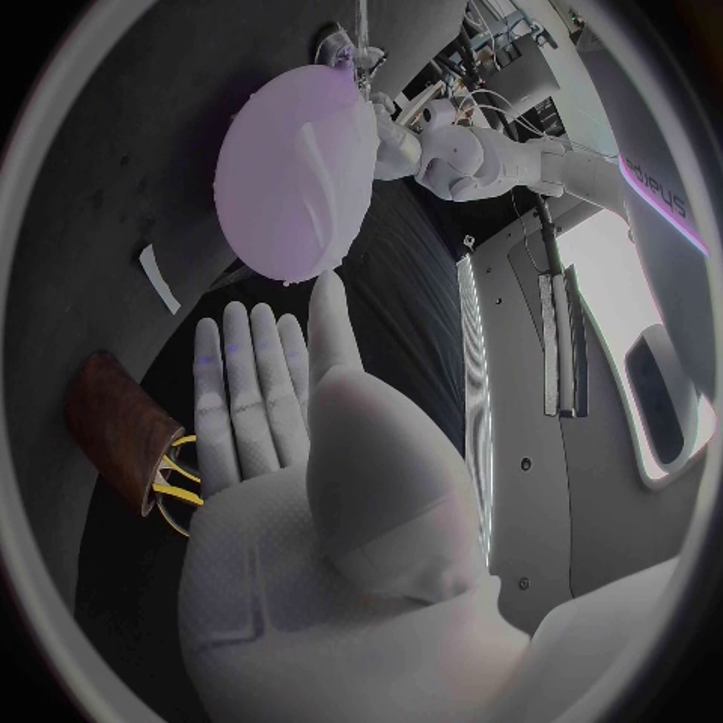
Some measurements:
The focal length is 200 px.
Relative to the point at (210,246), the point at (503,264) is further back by 5.6 ft.
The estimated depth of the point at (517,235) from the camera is 6.2 ft.
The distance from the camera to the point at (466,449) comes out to 4.3 ft.
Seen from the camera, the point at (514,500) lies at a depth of 2.9 ft.
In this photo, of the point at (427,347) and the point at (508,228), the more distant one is the point at (508,228).
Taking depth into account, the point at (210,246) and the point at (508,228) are 10.6 ft apart.
